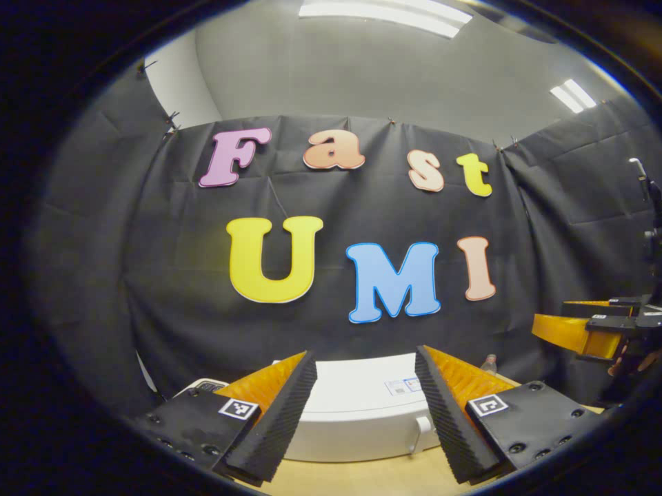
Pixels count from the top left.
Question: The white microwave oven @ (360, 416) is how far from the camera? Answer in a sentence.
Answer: The camera is separated from the white microwave oven @ (360, 416) by 290 mm.

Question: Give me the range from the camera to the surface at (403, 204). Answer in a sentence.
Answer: The camera is separated from the surface at (403, 204) by 835 mm.

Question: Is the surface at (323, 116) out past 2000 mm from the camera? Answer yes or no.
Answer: No.

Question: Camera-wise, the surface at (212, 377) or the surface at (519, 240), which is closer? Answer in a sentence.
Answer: Comparing how far the surface at (212, 377) and the surface at (519, 240) are from the camera, the nearer is the surface at (212, 377).

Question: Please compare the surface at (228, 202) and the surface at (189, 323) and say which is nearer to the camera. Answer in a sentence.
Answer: Between the surface at (228, 202) and the surface at (189, 323), the one more in the foreground is the surface at (189, 323).

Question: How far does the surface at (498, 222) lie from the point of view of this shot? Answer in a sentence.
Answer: The camera sees the surface at (498, 222) at a depth of 864 mm.

